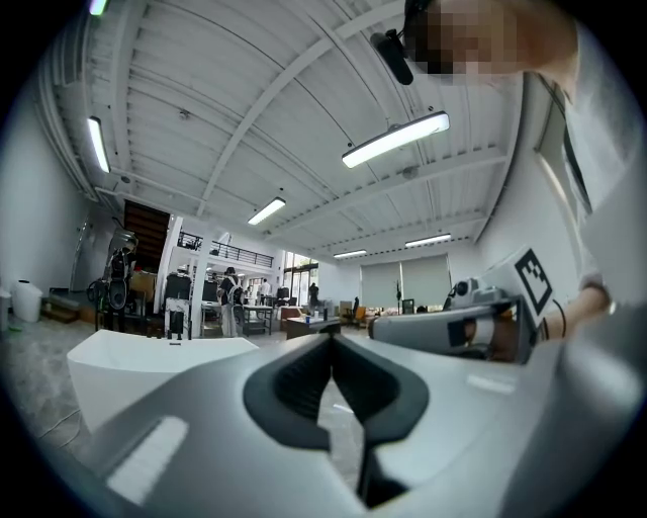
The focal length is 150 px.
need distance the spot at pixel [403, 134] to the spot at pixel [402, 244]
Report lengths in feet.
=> 12.6
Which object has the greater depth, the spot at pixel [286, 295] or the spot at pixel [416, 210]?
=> spot at pixel [286, 295]
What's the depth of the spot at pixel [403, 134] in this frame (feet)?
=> 3.7
